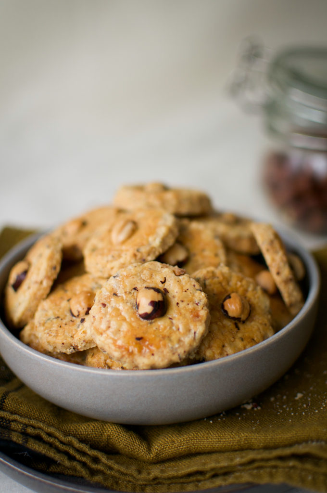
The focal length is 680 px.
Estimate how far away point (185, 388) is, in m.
0.285
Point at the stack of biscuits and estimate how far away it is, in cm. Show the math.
Location: (152, 284)
Opposite edges: (4, 296), (302, 271)
Span in pixels = sqrt((302 - 4)^2 + (296 - 271)^2) = 299 px
True span: about 14.2 cm
Depth = focal length * true span / span in pixels = 680 * 14.2 / 299 = 32.3 cm
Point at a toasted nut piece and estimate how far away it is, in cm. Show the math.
Location: (151, 303)
Opposite edges: (150, 287), (152, 319)
Span in pixels = sqrt((152 - 150)^2 + (319 - 287)^2) = 32 px
True span: about 1.4 cm
Depth = focal length * true span / span in pixels = 680 * 1.4 / 32 = 29.7 cm
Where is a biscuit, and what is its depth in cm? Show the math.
Location: (149, 316)
Opposite edges: (90, 327), (207, 304)
Span in pixels = sqrt((207 - 90)^2 + (327 - 304)^2) = 119 px
True span: about 5.0 cm
Depth = focal length * true span / span in pixels = 680 * 5.0 / 119 = 28.6 cm
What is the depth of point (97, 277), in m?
0.324
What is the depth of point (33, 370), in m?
0.302
